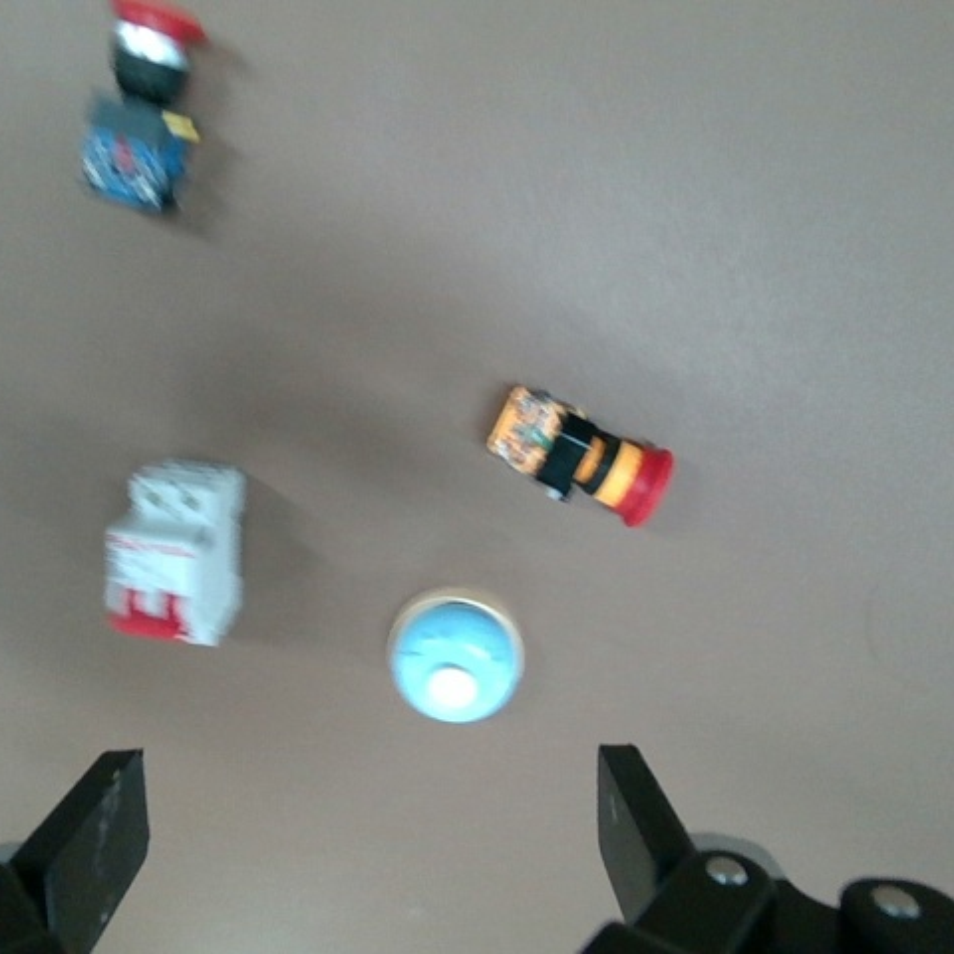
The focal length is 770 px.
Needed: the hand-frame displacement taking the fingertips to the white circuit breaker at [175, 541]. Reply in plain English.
9.2 centimeters to the left, 1.5 centimeters up and 16.6 centimeters forward.
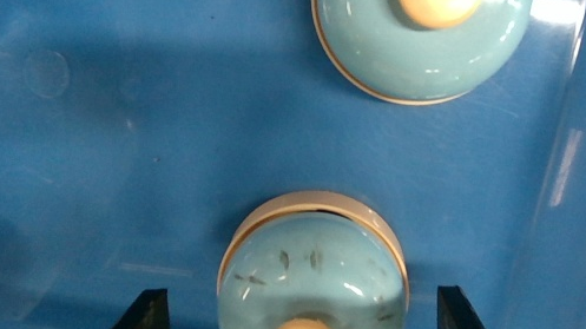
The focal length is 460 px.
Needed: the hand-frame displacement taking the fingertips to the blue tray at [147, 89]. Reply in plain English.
5.1 centimeters to the left, 7.4 centimeters up and 0.2 centimeters back.
